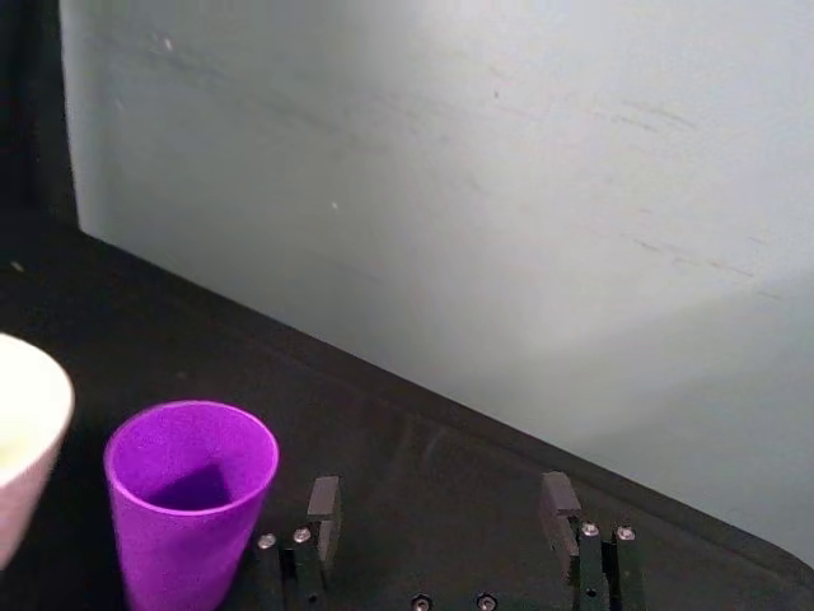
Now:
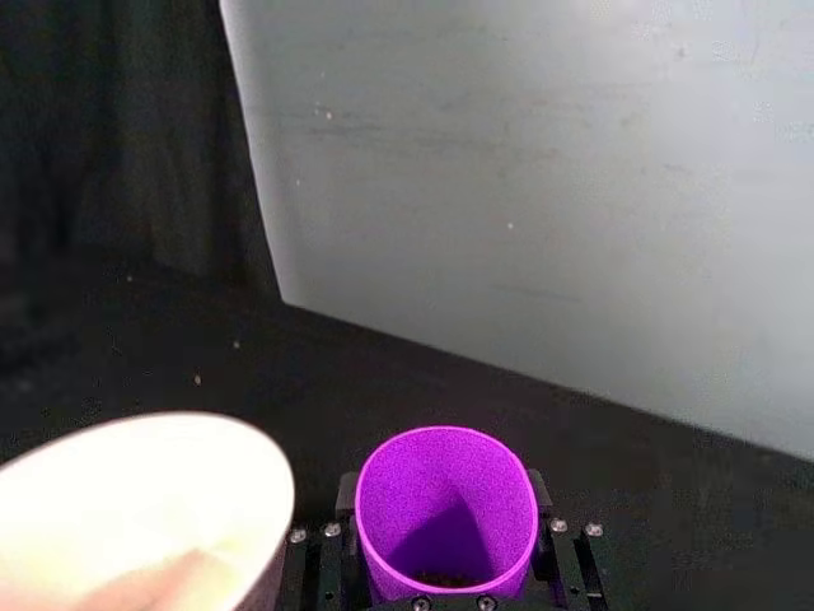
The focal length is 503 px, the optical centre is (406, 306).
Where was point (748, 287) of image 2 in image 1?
[510, 296]
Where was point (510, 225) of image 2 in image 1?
[334, 204]
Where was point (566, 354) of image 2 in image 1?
[363, 330]
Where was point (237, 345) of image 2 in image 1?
[20, 268]
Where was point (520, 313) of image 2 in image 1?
[329, 286]
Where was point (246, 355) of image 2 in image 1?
[31, 280]
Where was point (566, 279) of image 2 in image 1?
[374, 263]
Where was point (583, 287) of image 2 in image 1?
[387, 272]
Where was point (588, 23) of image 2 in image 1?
[431, 43]
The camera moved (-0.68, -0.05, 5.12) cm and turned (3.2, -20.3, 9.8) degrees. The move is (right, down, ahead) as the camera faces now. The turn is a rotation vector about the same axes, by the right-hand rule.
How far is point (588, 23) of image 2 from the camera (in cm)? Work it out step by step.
Same point in image 1: (431, 43)
Lens distortion: small
With the camera's turn undone = (431, 43) rotated by (-3.2, 20.3, -9.8) degrees = (570, 46)
Shift in y = 46 - 23 = 23 px
Pixels from centre = 46 - 306 = -260 px
Depth = (focal length * move down - pixels from centre * move ahead) / shift = (503 * (-0.05) - (-260) * 5.12) / 23 = (-25.15 - (-1331.2)) / 23 = 1306.05 / 23 = 56.8 cm
